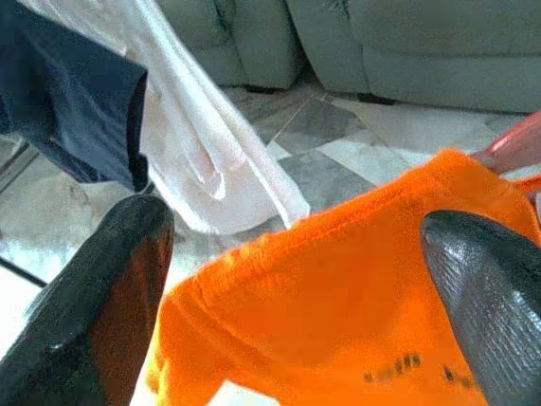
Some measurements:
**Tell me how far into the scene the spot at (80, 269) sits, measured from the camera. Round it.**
About 7 centimeters

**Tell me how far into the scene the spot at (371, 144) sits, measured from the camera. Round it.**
About 107 centimeters

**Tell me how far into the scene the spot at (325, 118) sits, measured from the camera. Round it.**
About 118 centimeters

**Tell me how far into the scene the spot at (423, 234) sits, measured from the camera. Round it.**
About 10 centimeters

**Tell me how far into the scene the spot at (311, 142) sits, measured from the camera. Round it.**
About 113 centimeters

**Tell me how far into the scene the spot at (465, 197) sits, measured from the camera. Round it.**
About 14 centimeters

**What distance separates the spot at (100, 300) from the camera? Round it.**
About 6 centimeters

